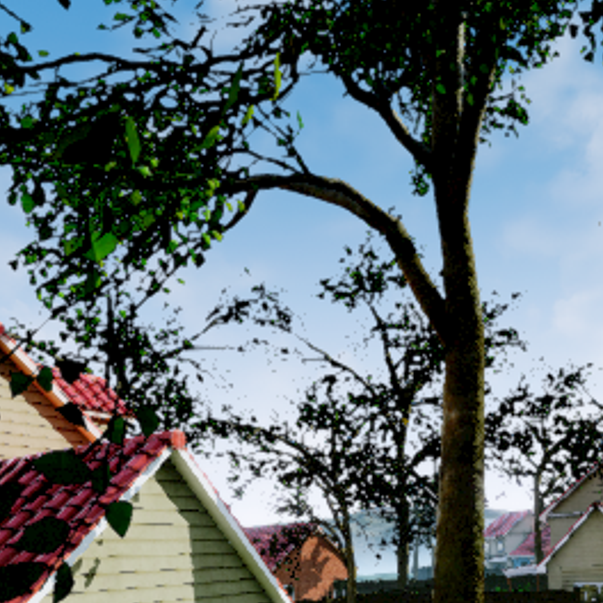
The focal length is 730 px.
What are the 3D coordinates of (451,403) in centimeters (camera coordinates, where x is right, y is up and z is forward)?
(329, -228, 1545)

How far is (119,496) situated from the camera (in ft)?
36.6

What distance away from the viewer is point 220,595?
12.7m

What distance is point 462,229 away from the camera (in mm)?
16757

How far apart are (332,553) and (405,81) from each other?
43.5 meters

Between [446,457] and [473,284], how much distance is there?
3.97 metres

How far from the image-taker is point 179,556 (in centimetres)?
1220

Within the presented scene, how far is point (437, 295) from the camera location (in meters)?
16.6

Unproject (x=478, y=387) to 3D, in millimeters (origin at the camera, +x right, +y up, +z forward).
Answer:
(3896, -1937, 15479)

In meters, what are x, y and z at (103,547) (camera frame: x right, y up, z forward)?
(-2.97, -3.81, 11.05)

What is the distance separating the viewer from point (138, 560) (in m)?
11.5

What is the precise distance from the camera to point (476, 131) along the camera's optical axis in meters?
15.7

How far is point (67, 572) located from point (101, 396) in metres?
17.5

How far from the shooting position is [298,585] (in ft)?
156

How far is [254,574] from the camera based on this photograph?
13.5 meters

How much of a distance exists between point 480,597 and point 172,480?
677 centimetres
